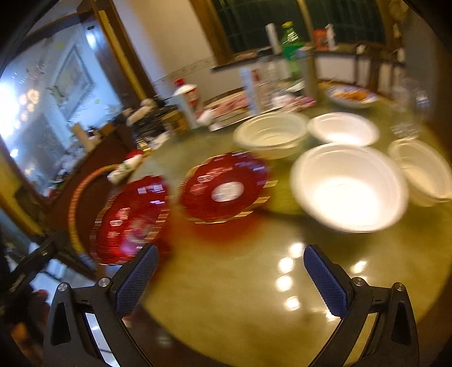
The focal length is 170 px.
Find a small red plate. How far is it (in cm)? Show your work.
Pixel: (226, 189)
Endpoints: (180, 199), (268, 175)
Size in the image = sqrt((268 - 180)^2 + (199 - 175)^2) = 91 px
Real size: about 15.2 cm
Depth = focal length * real size / size in the image = 170 * 15.2 / 91 = 28.4 cm
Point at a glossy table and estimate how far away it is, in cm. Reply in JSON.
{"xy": [240, 296], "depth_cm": 20.8}
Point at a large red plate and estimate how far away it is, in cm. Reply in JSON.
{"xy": [133, 220], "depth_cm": 32.7}
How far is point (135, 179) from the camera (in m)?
0.500
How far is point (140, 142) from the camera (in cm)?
60.2
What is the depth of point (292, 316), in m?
0.168
